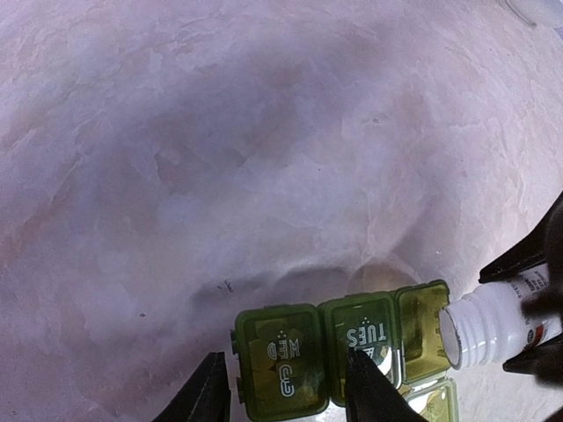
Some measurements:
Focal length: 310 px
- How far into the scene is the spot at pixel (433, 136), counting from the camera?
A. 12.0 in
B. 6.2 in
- B. 6.2 in
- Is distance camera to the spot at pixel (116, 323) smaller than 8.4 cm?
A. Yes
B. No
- B. No
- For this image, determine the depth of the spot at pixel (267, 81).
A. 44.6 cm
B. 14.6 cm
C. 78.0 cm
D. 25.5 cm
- B. 14.6 cm
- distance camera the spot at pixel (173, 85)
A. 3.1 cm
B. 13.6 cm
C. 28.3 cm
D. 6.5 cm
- B. 13.6 cm
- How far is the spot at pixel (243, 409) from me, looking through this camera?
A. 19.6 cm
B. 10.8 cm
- B. 10.8 cm
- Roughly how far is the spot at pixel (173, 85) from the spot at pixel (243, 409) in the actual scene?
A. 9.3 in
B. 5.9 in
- B. 5.9 in
